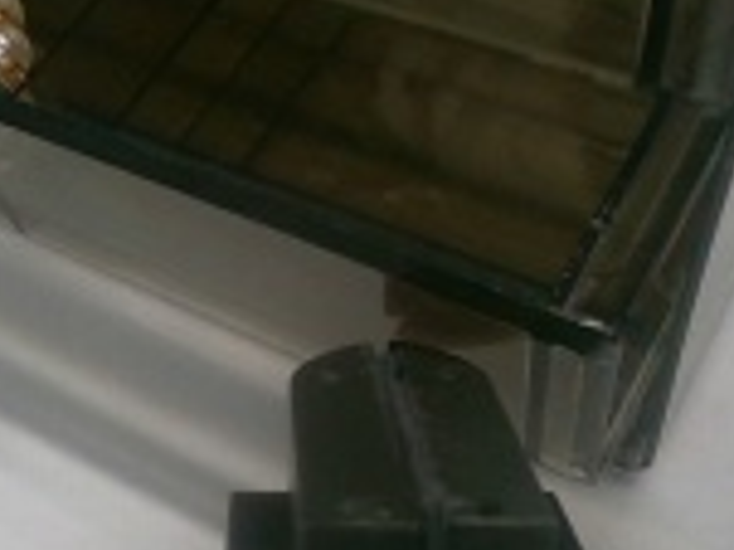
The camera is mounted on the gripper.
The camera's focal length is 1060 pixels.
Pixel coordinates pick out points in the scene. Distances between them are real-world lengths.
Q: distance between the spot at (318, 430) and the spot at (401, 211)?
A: My estimate is 93 millimetres.
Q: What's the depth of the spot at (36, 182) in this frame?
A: Somewhere near 151 millimetres.
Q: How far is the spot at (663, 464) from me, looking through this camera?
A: 150 millimetres from the camera.
